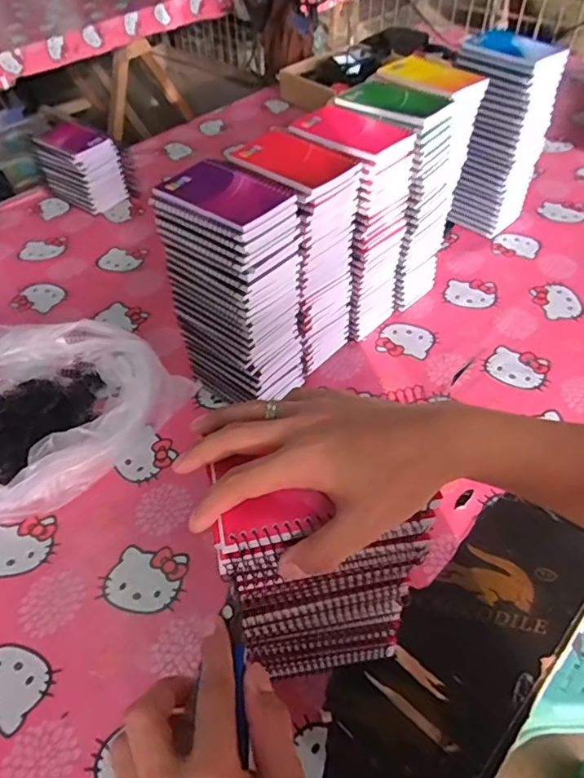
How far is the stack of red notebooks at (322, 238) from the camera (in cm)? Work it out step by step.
Opposite edges: (270, 130), (346, 343)
Actual span ≈ 29.4 cm
Span in the image = √((346 - 270)² + (343 - 130)²) = 226 px
Focal length ≈ 550 px
Distance from the camera = focal length × actual span / span in the image = 550 × 29.4 / 226 = 71.5 cm
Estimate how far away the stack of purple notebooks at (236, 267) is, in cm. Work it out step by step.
Opposite edges: (215, 160), (267, 400)
Actual span ≈ 29.9 cm
Span in the image = √((267 - 215)² + (400 - 160)²) = 246 px
Distance from the camera = focal length × actual span / span in the image = 550 × 29.9 / 246 = 66.8 cm
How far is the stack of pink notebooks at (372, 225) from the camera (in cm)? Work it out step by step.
Opposite edges: (328, 103), (390, 315)
Actual span ≈ 30.4 cm
Span in the image = √((390 - 328)² + (315 - 103)²) = 221 px
Distance from the camera = focal length × actual span / span in the image = 550 × 30.4 / 221 = 75.7 cm
